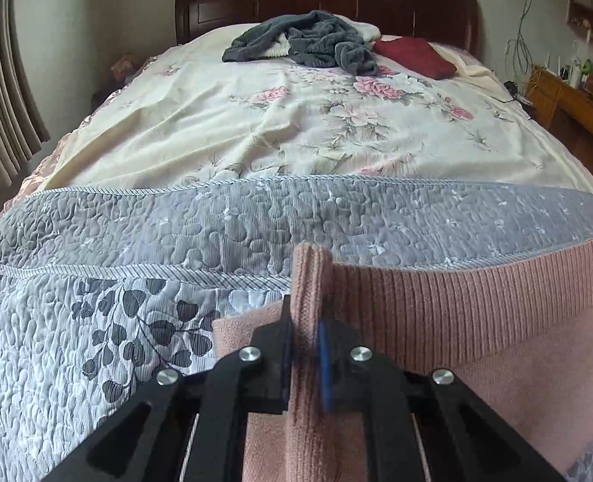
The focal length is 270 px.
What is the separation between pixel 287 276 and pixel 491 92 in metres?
1.192

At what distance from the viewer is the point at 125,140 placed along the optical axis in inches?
17.67

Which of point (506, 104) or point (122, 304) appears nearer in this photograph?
point (122, 304)

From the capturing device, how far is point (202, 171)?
0.373m

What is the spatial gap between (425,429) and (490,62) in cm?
225.1

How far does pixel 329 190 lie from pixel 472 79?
112.8 centimetres

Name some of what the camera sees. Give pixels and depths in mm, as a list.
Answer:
- ribbed hem [476, 301]: 154 mm
- grey quilt [238, 232]: 283 mm
- grey garment [312, 41]: 742 mm
- floral sheet [303, 127]: 485 mm

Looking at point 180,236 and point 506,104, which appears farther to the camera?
point 506,104

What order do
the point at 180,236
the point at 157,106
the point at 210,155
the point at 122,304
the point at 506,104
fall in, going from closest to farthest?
the point at 122,304 < the point at 180,236 < the point at 210,155 < the point at 157,106 < the point at 506,104

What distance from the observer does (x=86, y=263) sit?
246mm

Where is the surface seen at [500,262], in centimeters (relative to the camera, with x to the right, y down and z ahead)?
(27.8, 2.9, 28.4)

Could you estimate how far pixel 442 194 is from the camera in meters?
0.371

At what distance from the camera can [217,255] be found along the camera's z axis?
0.869 feet

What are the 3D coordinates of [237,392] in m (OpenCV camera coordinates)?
(-0.016, 0.040, 0.061)

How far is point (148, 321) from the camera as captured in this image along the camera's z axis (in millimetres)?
205

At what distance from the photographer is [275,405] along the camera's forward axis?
65 mm

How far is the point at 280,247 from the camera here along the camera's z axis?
0.292m

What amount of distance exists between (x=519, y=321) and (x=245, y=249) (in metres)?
0.266
